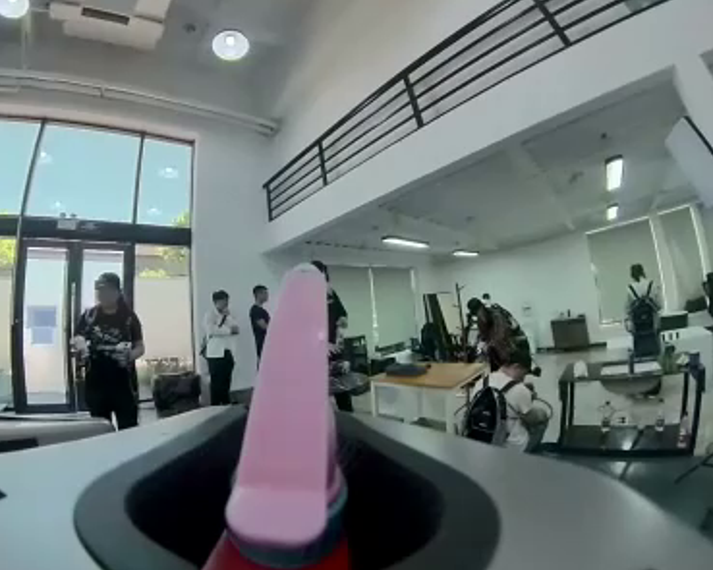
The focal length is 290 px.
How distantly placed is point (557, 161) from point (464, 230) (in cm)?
236.6

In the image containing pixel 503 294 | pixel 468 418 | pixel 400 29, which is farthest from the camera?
pixel 503 294

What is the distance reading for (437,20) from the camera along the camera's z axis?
8.015 ft

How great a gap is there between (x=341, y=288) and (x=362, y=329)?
3.247ft

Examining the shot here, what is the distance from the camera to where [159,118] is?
3.538 meters

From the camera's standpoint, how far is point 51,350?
8.126ft

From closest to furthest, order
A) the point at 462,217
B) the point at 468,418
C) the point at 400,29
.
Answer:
1. the point at 468,418
2. the point at 400,29
3. the point at 462,217

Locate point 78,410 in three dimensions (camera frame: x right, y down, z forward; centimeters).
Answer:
(-353.4, 176.2, 260.1)

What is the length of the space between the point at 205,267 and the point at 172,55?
12.267 feet

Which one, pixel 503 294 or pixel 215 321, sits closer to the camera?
pixel 215 321

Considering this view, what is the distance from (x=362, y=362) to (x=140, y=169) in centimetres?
503.4

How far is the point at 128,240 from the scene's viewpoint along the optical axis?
10.861 ft

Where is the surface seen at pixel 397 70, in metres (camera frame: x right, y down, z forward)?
(0.553, -2.409, 2.876)

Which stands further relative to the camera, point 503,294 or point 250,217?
point 503,294

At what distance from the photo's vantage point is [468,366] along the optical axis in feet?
10.856

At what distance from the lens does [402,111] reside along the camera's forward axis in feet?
9.185

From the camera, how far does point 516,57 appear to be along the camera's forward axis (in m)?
1.954

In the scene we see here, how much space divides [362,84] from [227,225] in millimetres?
2865

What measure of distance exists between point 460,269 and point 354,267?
3.011 meters

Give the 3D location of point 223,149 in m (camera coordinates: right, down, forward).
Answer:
(-2.206, -2.322, 4.290)

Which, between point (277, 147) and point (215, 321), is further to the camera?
point (277, 147)

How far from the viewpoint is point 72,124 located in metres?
2.745

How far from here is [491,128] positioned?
204.2 centimetres
